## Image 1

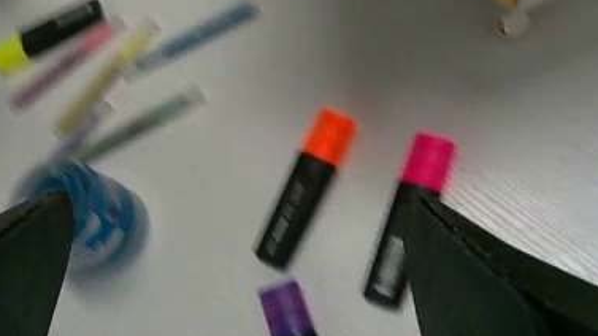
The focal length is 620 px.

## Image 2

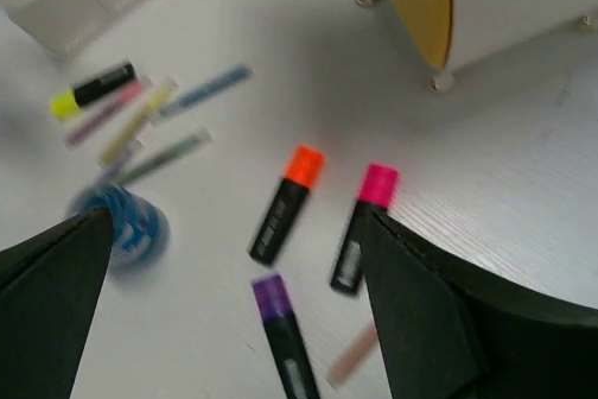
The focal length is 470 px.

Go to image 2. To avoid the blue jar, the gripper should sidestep right.
